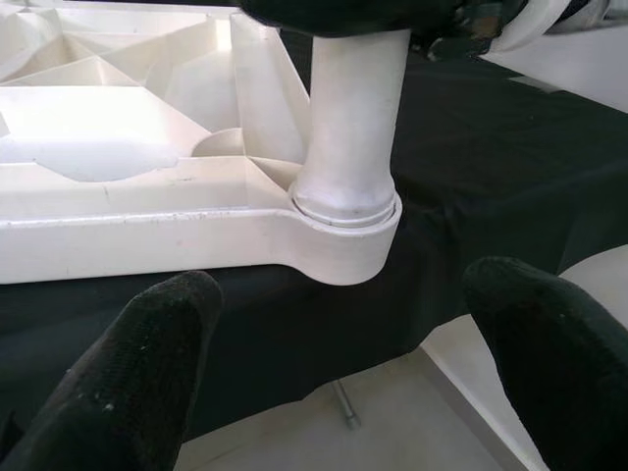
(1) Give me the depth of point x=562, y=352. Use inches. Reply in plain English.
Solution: Point x=562, y=352 has a depth from the camera of 2.6 inches.
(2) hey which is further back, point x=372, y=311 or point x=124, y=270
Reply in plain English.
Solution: As for point x=372, y=311 and point x=124, y=270, the farther away is point x=372, y=311.
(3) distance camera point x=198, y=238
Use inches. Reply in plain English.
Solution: From the viewpoint of this photo, point x=198, y=238 is 8.3 inches away.
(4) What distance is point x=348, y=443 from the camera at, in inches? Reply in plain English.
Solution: The camera sees point x=348, y=443 at a depth of 32.6 inches.
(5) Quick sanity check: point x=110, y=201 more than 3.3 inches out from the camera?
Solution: yes
